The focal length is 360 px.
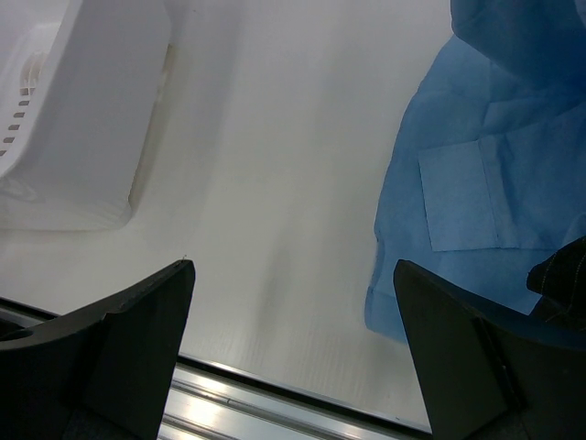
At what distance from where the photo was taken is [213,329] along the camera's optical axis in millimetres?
345

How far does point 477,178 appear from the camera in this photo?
1.113ft

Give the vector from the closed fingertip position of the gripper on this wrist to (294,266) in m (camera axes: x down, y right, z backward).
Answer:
(0.022, -0.001, -0.205)

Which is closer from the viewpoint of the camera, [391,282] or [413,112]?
[391,282]

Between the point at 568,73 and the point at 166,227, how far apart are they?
0.417m

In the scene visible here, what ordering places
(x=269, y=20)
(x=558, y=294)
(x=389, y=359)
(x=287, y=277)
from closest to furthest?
(x=558, y=294), (x=389, y=359), (x=287, y=277), (x=269, y=20)

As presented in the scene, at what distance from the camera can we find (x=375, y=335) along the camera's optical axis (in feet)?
1.056

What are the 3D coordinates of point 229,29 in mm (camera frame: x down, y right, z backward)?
(-259, -90, -476)

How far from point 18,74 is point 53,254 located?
0.850 ft

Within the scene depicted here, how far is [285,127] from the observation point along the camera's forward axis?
41.0cm

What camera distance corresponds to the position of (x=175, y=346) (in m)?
0.131

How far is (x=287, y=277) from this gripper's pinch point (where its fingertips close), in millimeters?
205

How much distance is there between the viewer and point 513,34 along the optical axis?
0.284 m

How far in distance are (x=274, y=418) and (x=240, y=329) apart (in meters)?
0.083

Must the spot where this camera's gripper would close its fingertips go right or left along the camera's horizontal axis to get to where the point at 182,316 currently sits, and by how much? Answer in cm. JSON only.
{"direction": "left", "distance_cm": 4.3}

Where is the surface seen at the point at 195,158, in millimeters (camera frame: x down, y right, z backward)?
(-76, -117, -414)

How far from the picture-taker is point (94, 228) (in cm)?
38.1

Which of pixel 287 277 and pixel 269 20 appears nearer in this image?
pixel 287 277

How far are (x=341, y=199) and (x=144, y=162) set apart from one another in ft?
0.780

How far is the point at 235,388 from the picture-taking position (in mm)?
324

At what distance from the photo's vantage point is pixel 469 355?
88 mm

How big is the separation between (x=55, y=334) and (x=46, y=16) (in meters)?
0.595

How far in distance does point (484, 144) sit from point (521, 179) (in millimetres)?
48

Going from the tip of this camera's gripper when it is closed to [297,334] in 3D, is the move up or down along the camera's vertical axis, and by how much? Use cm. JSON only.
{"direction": "down", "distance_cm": 8.3}

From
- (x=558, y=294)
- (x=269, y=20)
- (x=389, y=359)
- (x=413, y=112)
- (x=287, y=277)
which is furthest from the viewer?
(x=269, y=20)

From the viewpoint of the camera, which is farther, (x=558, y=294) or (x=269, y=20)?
(x=269, y=20)

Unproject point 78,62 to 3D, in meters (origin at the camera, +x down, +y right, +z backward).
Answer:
(-0.128, -0.174, -0.283)
